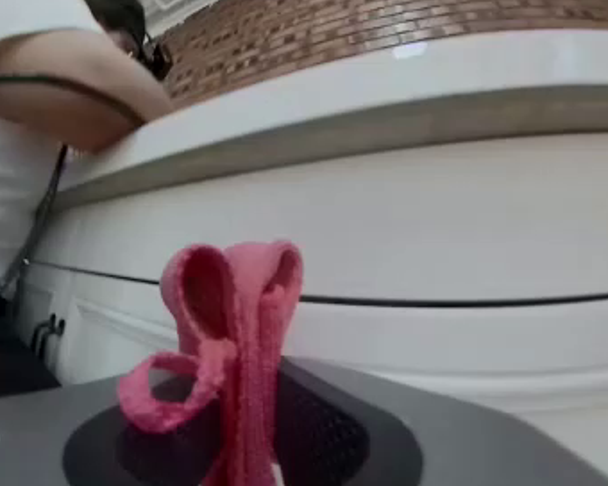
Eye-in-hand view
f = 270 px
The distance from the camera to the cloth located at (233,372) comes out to eighty-four millimetres.
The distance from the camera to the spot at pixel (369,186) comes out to one hundred sixty-four millimetres.
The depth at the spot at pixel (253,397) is eighty-nine millimetres.
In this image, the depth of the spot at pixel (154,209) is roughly two hundred thirty-one millimetres.
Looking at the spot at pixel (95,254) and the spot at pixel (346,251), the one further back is the spot at pixel (95,254).
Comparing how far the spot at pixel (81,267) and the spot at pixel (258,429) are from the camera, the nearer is the spot at pixel (258,429).
